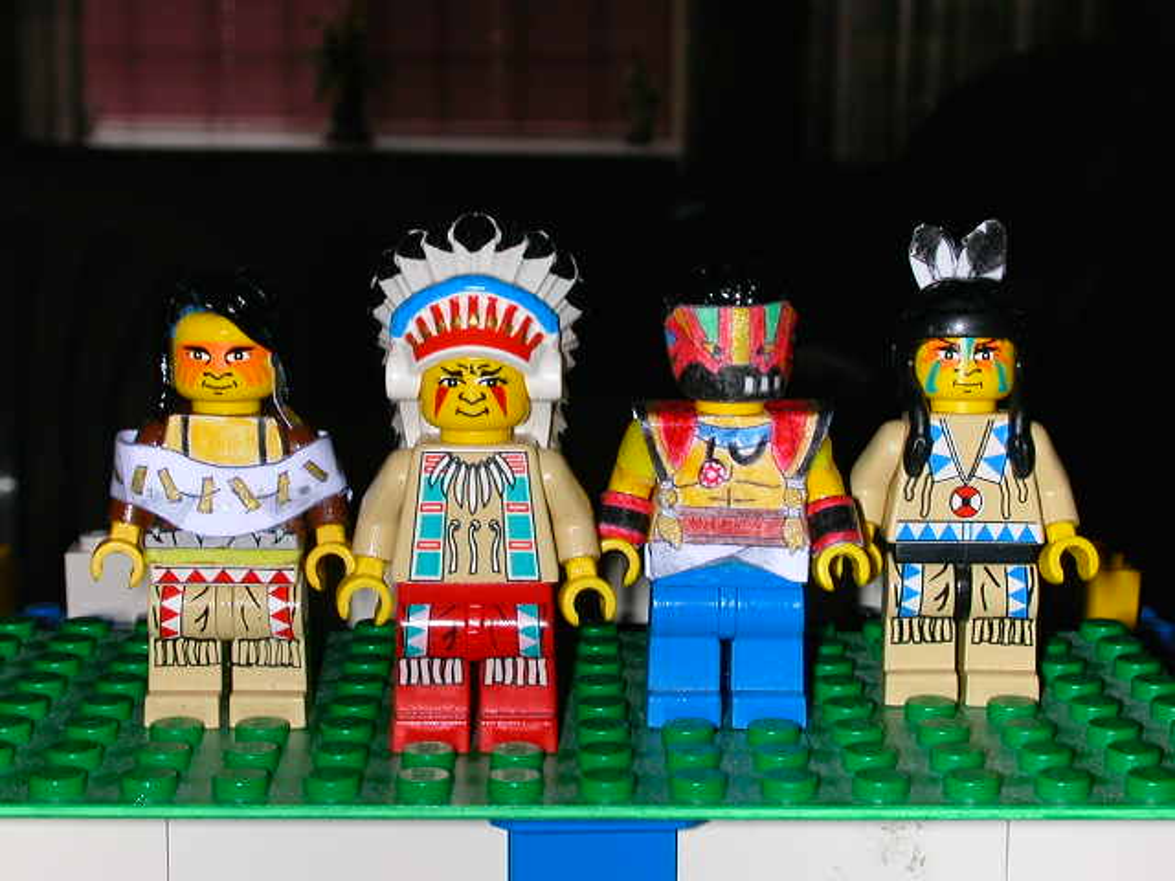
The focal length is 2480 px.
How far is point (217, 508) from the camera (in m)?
0.228
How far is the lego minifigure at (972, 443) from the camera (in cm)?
24.5
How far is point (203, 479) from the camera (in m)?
0.228
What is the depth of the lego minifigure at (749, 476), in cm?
23.7
